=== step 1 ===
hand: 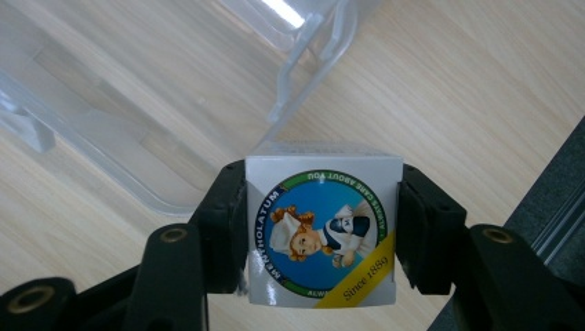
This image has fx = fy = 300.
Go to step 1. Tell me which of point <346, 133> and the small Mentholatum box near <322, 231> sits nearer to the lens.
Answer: Pretty sure it's the small Mentholatum box near <322, 231>.
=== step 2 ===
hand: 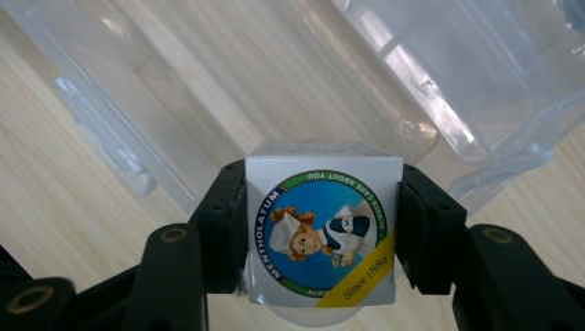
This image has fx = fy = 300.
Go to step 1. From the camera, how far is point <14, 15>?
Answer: The camera is 272 mm from point <14, 15>.
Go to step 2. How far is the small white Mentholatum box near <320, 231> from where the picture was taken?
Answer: Looks like 81 mm.
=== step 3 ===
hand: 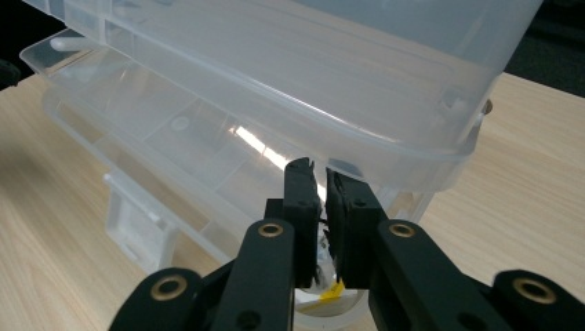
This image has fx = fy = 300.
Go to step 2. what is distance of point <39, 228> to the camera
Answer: Somewhere near 252 mm.
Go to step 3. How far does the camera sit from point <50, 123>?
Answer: It's 398 mm away.
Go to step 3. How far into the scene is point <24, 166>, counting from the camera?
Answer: The depth is 356 mm.
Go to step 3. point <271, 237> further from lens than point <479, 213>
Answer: nope
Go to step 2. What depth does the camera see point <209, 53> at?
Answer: Looks like 248 mm.
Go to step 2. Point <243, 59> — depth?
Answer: Close to 250 mm.
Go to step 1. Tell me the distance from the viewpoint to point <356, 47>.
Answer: Depth: 300 mm.
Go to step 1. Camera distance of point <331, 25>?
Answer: Roughly 299 mm.
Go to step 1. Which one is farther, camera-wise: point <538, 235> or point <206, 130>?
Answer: Point <538, 235> is the farther one.
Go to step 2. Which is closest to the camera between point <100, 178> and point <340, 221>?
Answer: Point <340, 221> is in front.
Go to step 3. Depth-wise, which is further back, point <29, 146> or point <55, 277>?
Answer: Point <29, 146> is the farther one.
